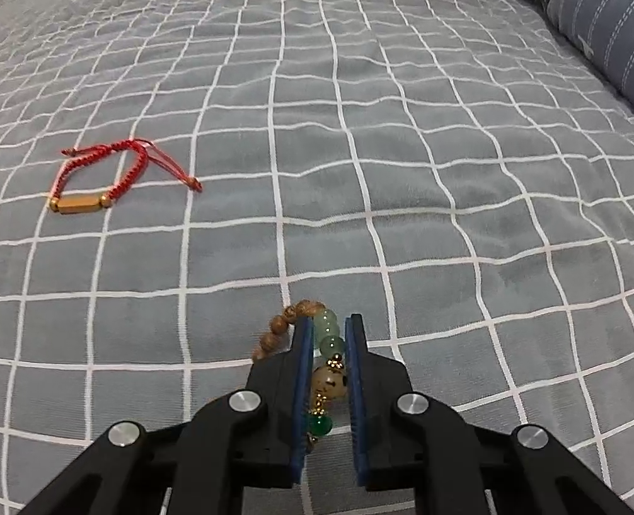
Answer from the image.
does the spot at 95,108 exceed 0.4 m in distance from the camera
no
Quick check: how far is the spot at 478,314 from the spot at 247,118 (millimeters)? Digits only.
188
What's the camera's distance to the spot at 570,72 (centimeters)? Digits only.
32.6
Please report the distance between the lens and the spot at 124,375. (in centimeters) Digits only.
15.4
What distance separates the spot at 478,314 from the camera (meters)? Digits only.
0.176
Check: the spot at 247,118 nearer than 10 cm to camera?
no
